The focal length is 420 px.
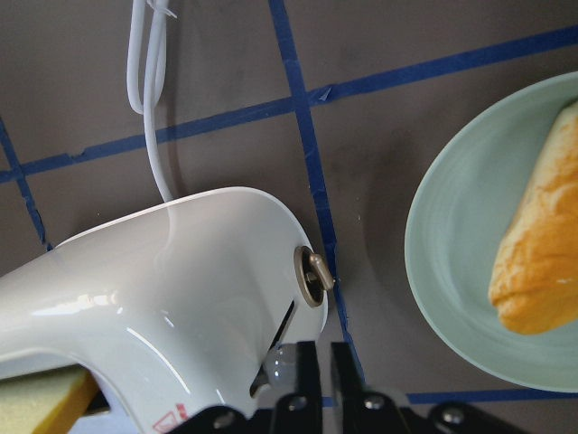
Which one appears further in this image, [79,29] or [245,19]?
[79,29]

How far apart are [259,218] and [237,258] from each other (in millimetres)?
52

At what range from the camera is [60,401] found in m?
0.18

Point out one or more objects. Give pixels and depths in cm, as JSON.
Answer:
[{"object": "lever", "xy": [279, 363], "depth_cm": 17.3}]

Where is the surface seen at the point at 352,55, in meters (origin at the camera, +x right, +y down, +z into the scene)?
(0.036, -0.098, 0.258)

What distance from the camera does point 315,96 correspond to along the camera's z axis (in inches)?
10.66

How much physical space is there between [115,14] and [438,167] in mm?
236

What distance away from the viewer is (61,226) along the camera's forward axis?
1.150ft

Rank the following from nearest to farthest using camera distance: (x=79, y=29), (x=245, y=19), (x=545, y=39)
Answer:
(x=545, y=39)
(x=245, y=19)
(x=79, y=29)

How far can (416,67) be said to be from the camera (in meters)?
0.25

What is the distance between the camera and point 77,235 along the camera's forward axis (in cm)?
33.8

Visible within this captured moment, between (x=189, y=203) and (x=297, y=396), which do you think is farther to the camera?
(x=189, y=203)

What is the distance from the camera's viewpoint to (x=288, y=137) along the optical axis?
0.930 ft

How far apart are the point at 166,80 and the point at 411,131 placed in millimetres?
169

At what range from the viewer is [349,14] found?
0.25 meters

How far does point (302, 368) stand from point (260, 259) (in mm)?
91

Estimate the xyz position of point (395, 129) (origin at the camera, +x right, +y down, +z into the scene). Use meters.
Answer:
(0.064, -0.054, 0.267)

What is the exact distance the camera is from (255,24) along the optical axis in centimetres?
26.5
